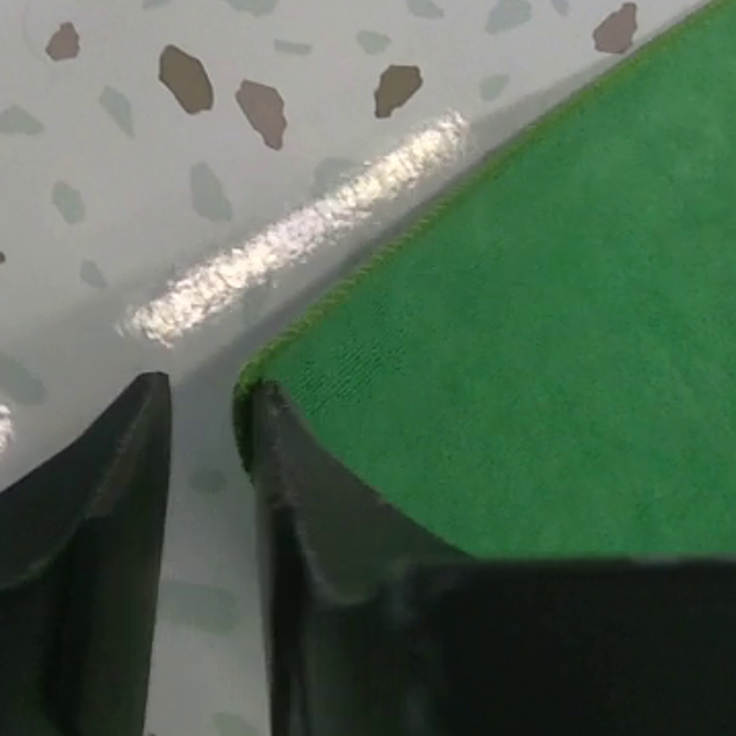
the green towel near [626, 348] lateral displacement from the jaws (mm; use signs: + is right):
117
the green towel distance along gripper axis (mm):
54
